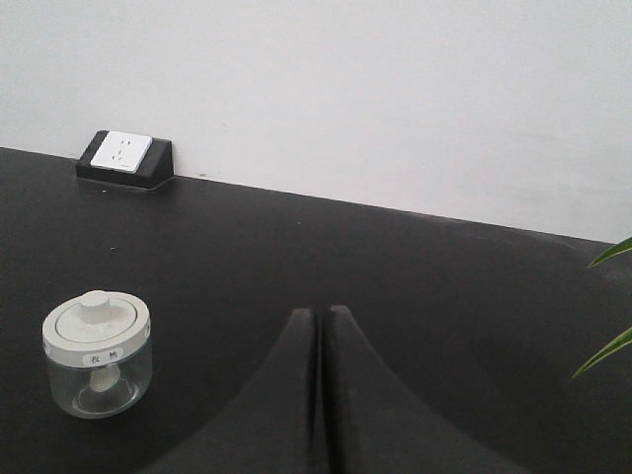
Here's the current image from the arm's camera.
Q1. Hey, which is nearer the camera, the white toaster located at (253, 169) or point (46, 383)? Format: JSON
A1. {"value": null}

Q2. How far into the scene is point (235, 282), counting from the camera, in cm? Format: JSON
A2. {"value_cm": 62.4}

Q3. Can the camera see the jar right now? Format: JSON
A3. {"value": true}

